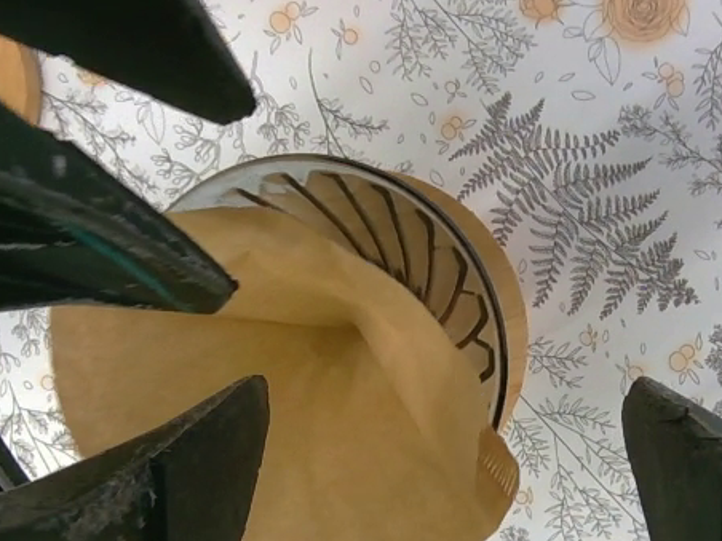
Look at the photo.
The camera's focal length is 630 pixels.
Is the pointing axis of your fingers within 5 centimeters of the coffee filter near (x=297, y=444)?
no
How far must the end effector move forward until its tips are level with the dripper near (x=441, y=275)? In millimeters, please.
about 33 millimeters
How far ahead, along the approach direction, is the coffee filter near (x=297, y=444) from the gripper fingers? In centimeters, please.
about 0.8 centimeters
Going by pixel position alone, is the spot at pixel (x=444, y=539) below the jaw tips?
yes
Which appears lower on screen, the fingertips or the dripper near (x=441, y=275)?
the fingertips
